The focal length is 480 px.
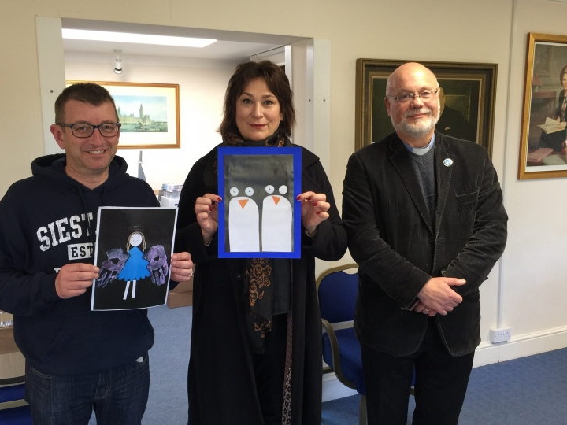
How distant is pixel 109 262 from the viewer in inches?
52.3

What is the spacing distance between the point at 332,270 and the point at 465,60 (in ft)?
5.35

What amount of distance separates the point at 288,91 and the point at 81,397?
1135 millimetres

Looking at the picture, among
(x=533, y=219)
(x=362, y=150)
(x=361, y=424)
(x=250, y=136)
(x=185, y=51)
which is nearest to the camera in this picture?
(x=250, y=136)

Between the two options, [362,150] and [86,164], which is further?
[362,150]

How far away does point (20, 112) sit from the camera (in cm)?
222

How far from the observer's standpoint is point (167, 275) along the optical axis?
4.58 ft

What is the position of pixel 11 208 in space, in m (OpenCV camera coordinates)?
(-0.76, -0.01, 1.34)

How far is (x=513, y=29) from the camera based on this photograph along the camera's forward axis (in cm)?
316

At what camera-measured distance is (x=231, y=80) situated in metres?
1.57

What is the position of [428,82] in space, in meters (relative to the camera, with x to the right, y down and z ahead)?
(0.52, -0.47, 1.71)

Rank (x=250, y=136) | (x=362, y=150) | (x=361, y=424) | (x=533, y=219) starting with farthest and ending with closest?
1. (x=533, y=219)
2. (x=361, y=424)
3. (x=362, y=150)
4. (x=250, y=136)

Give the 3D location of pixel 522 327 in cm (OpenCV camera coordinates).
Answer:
(179, 86, 356)

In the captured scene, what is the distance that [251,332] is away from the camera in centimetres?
155

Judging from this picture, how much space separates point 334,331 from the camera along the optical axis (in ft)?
8.20

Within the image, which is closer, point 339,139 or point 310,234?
point 310,234

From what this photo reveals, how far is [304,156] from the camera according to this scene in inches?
62.5

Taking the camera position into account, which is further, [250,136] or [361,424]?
[361,424]

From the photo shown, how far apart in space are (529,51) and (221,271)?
9.09 ft

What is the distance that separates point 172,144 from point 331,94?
420 cm

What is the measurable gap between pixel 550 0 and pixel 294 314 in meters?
3.04

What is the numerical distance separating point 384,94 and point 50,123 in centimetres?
184

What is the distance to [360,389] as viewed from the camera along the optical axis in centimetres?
228
